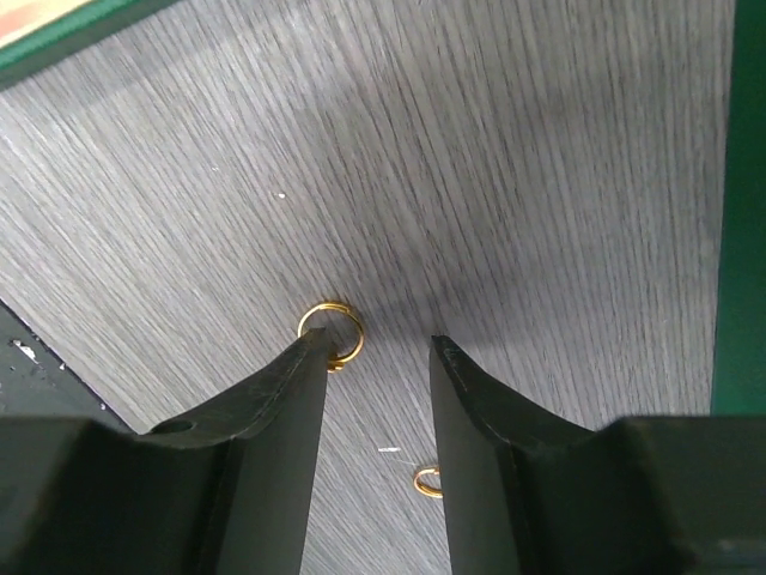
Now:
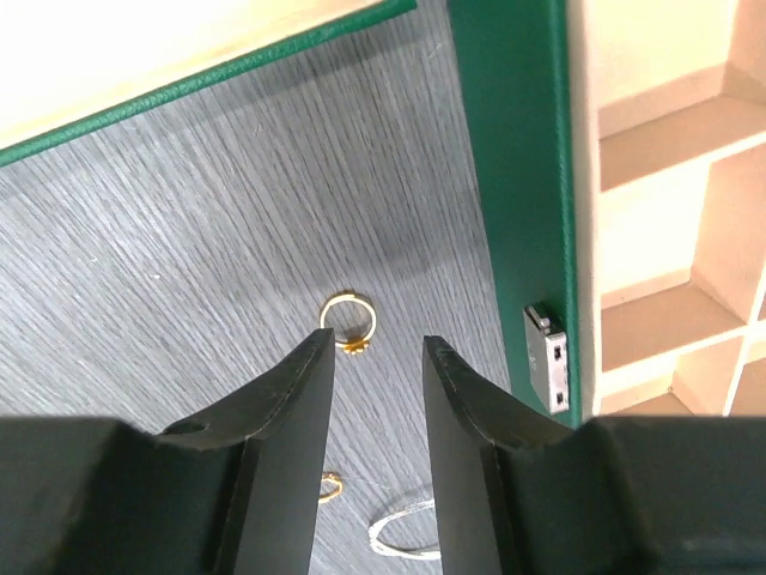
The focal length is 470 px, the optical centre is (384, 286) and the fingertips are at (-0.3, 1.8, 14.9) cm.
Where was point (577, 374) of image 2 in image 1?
out of view
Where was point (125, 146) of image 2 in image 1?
[257, 17]
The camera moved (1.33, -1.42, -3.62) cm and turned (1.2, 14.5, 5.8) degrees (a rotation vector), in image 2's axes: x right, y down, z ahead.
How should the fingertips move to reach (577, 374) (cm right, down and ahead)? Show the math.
Match in image 1: out of view, so can't triangulate
Depth ≈ 13.3 cm
Right of the camera = (x − centre x) × depth / focal length = (577 − 384) × 13.3 / 470 = 5.5 cm
Down from the camera = (y − centre y) × depth / focal length = (374 − 286) × 13.3 / 470 = 2.5 cm
From the fingertips = (right, down, depth) − fingertips = (5.5, 2.5, 13.3) − (-0.3, 1.8, 14.9) = (5.8, 0.7, -1.6) cm
Between the fingers? no
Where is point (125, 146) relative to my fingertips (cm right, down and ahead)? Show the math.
Match in image 1: (257, 17)
Lens distortion: small
Without the rotation = (257, 17) rotated by (-1.2, -14.5, -5.8) degrees = (89, 21)
Shift in y = 21 − 146 = -125 px
Pixels from centre = 21 − 286 = -265 px
Depth = (focal length × move down − pixels from centre × move ahead) / shift = (470 × (-1.42) − (-265) × (-3.62)) / (-125) = (-667.4 − 959.3) / (-125) = -1626.7 / (-125) = 13.0 cm
Right of the camera = (x − centre x) × depth / focal length = (125 − 384) × 13.0 / 470 = -7.2 cm
Down from the camera = (y − centre y) × depth / focal length = (146 − 286) × 13.0 / 470 = -3.9 cm
From the fingertips = (right, down, depth) − fingertips = (-7.2, -3.9, 13.0) − (-0.3, 1.8, 14.9) = (-6.9, -5.7, -1.9) cm
Between the fingers? no
